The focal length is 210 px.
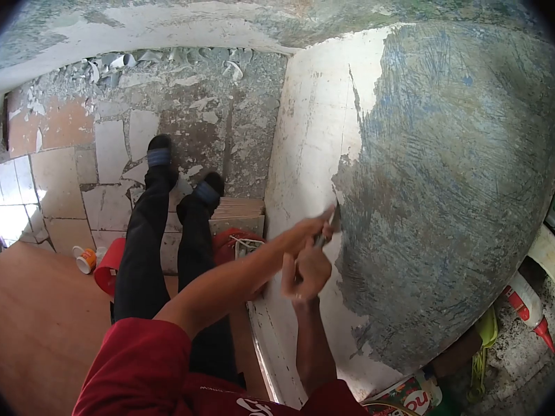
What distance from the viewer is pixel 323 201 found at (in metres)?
0.506

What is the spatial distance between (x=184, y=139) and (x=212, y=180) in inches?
8.82

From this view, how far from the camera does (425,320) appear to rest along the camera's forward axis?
0.224 metres

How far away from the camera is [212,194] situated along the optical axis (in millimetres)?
899

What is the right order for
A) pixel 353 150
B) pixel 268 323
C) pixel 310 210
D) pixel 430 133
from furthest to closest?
pixel 268 323 → pixel 310 210 → pixel 353 150 → pixel 430 133

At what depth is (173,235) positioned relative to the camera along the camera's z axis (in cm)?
100.0

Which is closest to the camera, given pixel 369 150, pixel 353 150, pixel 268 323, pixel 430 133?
pixel 430 133

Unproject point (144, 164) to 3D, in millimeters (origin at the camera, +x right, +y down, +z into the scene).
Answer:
(-582, -196, 791)

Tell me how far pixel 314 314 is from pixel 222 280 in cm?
17.5

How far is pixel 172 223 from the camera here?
0.956 meters

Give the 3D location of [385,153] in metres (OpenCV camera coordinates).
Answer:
(0.182, -0.093, 0.319)

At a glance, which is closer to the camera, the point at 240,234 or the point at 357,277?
the point at 357,277

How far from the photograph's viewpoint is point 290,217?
69.7 cm

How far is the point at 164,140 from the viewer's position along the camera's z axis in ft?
2.471

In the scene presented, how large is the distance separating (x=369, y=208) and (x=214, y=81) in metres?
0.749

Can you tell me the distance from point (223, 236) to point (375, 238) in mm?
616

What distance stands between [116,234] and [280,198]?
90.2cm

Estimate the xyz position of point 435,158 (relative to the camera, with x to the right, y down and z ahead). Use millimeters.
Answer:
(216, -70, 228)

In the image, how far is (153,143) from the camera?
2.438ft

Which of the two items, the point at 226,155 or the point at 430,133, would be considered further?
the point at 226,155

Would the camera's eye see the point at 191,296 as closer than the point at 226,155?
Yes

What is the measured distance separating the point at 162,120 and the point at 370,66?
0.778m

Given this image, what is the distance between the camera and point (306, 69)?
56.7cm
